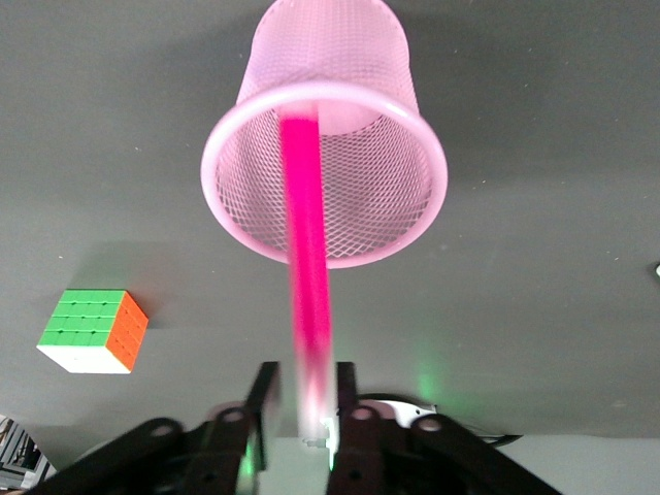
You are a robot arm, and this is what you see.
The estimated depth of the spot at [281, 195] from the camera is 19.7 cm.
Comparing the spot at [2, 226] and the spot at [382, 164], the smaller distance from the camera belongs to the spot at [382, 164].
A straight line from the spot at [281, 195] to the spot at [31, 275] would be 30.6 cm long.
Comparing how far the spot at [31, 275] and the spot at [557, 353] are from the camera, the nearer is the spot at [31, 275].
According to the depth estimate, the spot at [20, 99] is 22.5 cm from the camera.
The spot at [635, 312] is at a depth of 39.8 cm.
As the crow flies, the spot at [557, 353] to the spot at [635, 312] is 10.3 cm.
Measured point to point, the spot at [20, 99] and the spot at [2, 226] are 13.5 cm apart.
